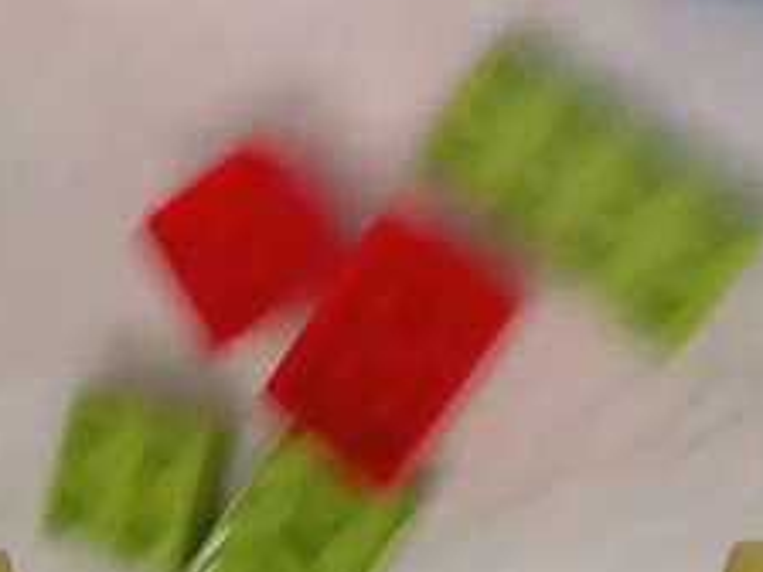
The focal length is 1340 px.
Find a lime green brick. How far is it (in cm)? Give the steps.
Position in the image: (137, 481)
Opposite edges: (59, 457), (216, 502)
Size in the image = √((216 − 59)² + (502 − 457)²) = 163 px
Real size ≈ 3.4 cm
Depth = focal length × real size / size in the image = 1340 × 3.4 / 163 = 28.0 cm
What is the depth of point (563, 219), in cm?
25.7
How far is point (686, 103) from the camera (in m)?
0.259
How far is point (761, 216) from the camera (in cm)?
25.3
